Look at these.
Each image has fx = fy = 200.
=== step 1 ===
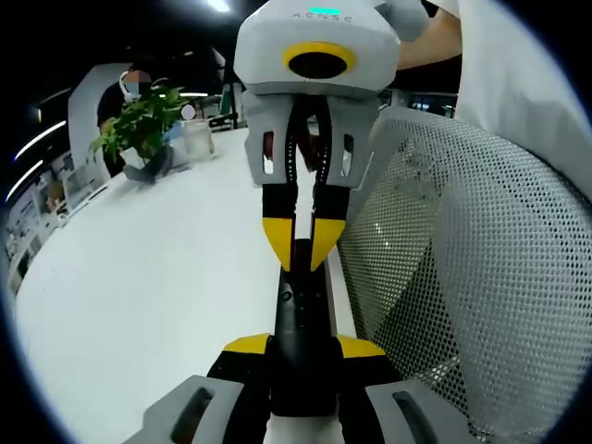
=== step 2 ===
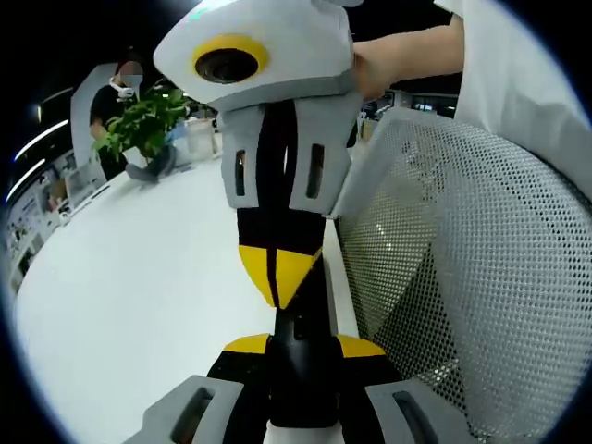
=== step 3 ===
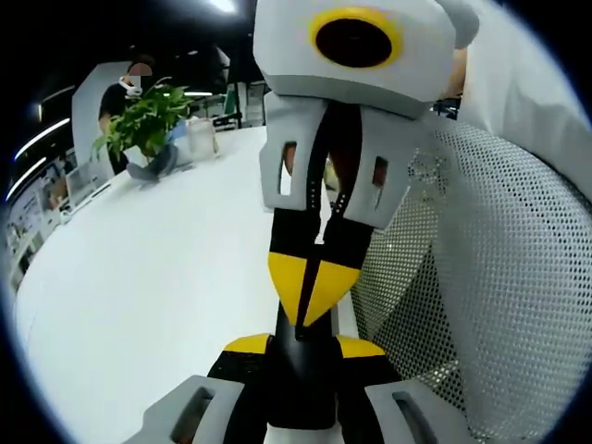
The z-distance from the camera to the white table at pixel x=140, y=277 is 16.1 centimeters.
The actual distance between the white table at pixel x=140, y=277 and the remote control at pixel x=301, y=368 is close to 20.2 centimeters.
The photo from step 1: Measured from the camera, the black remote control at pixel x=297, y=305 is 12.0 centimeters away.
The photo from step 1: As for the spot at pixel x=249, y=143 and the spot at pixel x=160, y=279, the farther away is the spot at pixel x=160, y=279.
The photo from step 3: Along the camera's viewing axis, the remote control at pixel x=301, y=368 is 9.1 centimeters out.
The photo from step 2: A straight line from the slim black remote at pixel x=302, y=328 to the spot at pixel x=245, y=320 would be 5.2 centimeters long.
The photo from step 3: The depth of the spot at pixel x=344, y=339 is 9.4 centimeters.
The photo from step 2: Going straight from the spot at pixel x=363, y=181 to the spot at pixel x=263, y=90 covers 17.8 centimeters.
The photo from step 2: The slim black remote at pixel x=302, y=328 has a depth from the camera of 11.1 centimeters.
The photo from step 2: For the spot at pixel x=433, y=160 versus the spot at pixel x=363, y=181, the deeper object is the spot at pixel x=363, y=181.
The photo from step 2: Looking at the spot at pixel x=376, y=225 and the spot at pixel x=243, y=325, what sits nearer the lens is the spot at pixel x=243, y=325.
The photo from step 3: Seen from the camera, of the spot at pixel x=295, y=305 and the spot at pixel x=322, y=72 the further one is the spot at pixel x=295, y=305.
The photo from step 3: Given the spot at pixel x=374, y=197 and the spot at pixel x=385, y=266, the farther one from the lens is the spot at pixel x=385, y=266.
